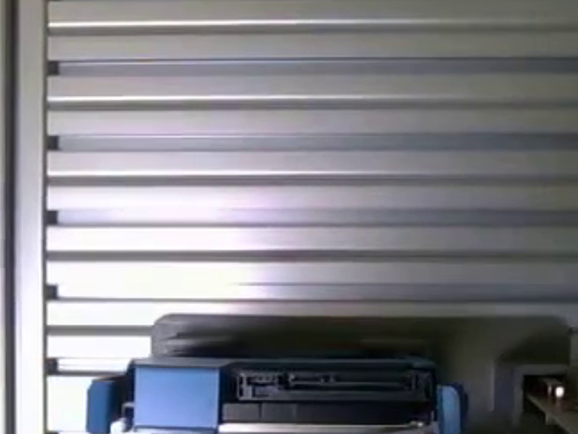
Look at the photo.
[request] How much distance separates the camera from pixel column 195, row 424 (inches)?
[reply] 8.2
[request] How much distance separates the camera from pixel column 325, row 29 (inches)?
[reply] 15.0
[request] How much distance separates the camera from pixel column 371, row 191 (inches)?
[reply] 14.7
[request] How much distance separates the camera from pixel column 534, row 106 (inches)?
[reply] 14.7
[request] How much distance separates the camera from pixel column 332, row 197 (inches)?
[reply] 14.7
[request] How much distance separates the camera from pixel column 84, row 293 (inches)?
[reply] 14.9
